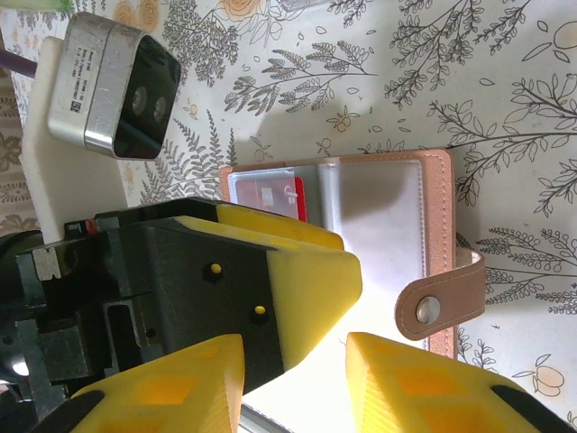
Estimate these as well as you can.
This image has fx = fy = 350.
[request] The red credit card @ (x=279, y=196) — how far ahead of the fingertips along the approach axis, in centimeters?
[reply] roughly 11.9 centimeters
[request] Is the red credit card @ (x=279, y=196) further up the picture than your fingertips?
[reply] yes
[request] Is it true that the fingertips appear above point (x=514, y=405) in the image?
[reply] yes
